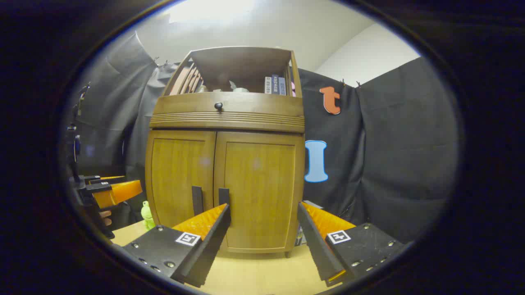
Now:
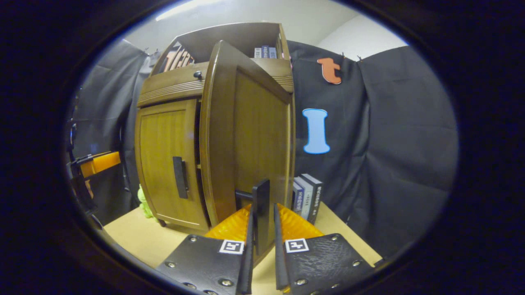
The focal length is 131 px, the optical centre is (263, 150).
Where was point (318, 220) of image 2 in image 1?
hidden
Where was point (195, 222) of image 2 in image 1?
hidden
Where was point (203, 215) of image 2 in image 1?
hidden
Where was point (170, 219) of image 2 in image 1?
hidden
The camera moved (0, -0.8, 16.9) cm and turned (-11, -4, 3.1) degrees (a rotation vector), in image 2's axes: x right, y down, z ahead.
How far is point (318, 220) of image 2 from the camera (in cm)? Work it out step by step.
Same point in image 1: hidden, so can't triangulate
Estimated depth ~ 52.5 cm
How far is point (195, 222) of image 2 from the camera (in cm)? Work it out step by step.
Same point in image 1: hidden, so can't triangulate
Estimated depth ~ 33.8 cm
